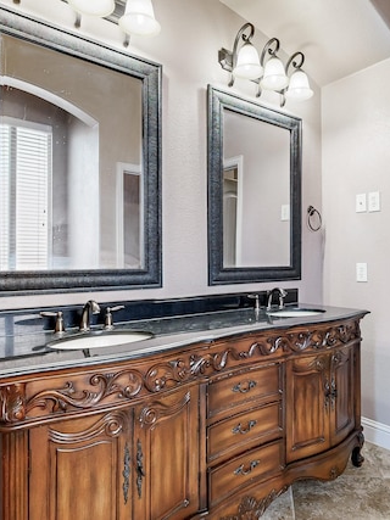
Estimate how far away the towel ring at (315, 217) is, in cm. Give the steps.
Edge pixels: (312, 205), (314, 231)
Physical size ≈ 18.2 cm
Apparent size = √((314 - 312)² + (231 - 205)²) = 26 px
Focal length ≈ 380 px
Depth = focal length × physical size / apparent size = 380 × 18.2 / 26 = 266.0 cm
